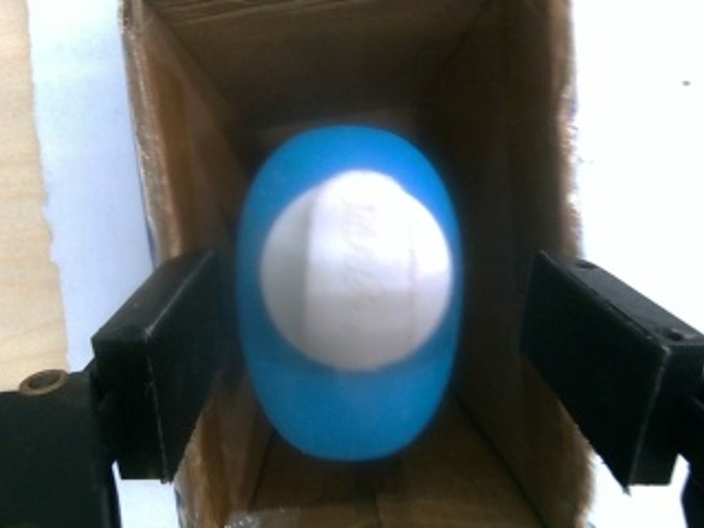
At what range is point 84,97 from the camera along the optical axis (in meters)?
0.271

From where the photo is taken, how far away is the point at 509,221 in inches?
5.66

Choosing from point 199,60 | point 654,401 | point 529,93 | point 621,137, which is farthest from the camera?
point 621,137

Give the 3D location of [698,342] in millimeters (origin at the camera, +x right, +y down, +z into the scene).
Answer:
(47, 11, 67)

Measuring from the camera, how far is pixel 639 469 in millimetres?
74

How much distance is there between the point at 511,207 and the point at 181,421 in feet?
0.353

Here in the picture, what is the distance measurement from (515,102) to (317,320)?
90 mm

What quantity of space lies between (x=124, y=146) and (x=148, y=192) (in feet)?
0.627

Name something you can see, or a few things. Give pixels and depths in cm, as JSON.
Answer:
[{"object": "blue-and-white bottle", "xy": [350, 291], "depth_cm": 7.7}, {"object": "box", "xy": [511, 130], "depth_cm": 13.6}]

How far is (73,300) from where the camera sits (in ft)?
0.905

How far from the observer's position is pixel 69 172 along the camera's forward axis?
27.3 centimetres

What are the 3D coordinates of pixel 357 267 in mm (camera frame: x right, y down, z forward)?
(1, 1, 75)

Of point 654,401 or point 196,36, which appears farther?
point 196,36

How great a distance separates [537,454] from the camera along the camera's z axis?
133 millimetres

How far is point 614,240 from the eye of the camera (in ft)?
0.911

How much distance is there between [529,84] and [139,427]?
0.116m

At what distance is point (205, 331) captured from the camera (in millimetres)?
88

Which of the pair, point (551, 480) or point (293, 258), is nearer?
point (293, 258)
